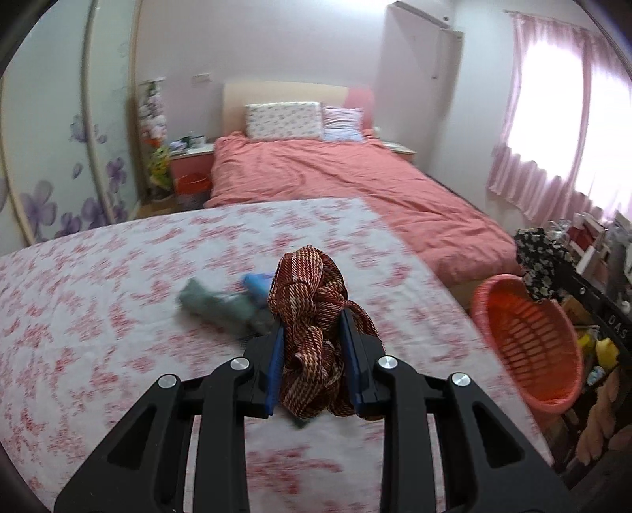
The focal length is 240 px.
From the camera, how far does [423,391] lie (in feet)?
0.206

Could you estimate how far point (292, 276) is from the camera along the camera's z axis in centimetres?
11.6

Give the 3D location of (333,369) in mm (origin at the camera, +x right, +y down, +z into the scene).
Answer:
(8, 47, 95)

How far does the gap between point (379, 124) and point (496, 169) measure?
55.54 inches

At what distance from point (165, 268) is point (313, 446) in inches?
10.88

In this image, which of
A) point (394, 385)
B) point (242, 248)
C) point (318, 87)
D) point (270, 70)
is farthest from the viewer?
point (318, 87)

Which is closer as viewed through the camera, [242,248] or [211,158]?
[242,248]

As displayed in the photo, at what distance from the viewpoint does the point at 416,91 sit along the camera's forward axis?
2209 millimetres

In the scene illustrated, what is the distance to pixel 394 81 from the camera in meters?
2.083

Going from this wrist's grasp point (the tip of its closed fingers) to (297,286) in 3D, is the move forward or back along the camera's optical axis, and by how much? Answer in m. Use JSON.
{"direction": "back", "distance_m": 0.019}

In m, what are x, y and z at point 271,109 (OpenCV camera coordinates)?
(-0.374, -1.280, 1.798)

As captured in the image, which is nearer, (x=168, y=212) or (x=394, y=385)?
(x=394, y=385)

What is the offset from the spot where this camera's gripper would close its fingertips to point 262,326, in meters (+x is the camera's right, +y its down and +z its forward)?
(-0.049, 0.031, 0.091)

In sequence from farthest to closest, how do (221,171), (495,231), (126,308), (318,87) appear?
(318,87), (221,171), (495,231), (126,308)

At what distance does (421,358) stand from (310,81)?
8.096ft

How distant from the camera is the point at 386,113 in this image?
2315mm

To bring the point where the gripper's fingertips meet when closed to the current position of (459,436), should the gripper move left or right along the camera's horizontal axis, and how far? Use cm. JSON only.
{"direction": "right", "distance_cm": 3.8}

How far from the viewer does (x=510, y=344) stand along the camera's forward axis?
1.270 feet

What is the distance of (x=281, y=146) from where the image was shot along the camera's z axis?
5.813ft

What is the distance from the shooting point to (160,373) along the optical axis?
17.6 centimetres

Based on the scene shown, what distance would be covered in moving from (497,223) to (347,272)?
2.674 m

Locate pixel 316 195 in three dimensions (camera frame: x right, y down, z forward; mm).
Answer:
(9, -281, 1090)

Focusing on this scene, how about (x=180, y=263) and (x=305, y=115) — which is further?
(x=305, y=115)

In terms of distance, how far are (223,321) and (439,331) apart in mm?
236

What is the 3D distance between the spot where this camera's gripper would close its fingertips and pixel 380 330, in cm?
14.2

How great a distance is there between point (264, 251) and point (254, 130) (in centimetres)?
185.6

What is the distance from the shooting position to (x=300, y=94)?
1891mm
